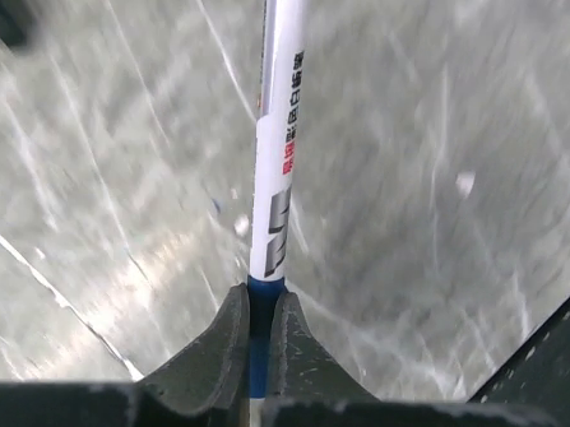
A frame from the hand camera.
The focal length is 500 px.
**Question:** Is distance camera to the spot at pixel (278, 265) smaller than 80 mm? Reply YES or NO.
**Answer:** NO

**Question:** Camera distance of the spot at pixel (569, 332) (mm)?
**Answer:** roughly 228 mm

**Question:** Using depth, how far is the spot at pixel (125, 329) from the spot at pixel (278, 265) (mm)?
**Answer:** roughly 126 mm

